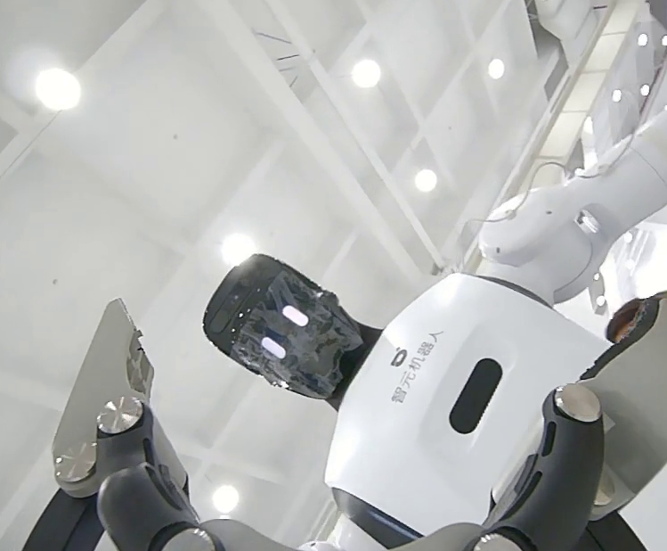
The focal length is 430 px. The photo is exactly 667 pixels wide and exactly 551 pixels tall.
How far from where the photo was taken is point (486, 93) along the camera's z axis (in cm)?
462.9

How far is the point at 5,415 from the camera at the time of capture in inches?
130.68

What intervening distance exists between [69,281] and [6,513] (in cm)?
203.8

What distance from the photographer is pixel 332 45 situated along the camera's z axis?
3654mm

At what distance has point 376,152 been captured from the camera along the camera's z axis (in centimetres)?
408.5

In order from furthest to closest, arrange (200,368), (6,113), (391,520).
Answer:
(200,368) → (6,113) → (391,520)

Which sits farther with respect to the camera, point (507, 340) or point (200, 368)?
point (200, 368)

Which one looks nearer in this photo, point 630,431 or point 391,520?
point 630,431

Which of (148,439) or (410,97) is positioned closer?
(148,439)

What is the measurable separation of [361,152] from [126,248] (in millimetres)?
2163

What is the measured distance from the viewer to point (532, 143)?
5.06 metres

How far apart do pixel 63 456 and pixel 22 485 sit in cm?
459.7

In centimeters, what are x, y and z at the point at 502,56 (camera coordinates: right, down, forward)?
(179.5, -239.4, 463.9)

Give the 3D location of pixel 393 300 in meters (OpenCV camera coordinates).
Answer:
(0.540, 0.338, 4.728)

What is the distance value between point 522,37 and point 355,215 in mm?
2951

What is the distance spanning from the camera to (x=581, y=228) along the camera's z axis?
1.578 feet

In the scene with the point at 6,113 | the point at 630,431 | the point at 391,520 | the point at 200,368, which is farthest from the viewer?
the point at 200,368

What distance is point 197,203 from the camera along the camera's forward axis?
11.623 feet

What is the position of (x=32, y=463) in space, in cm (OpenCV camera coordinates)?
(-250.1, 155.8, 351.7)

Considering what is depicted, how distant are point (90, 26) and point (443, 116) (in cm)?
313.7

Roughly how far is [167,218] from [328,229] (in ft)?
4.59

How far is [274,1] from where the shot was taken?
10.864 ft

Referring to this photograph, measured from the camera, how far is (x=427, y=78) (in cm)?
420.0
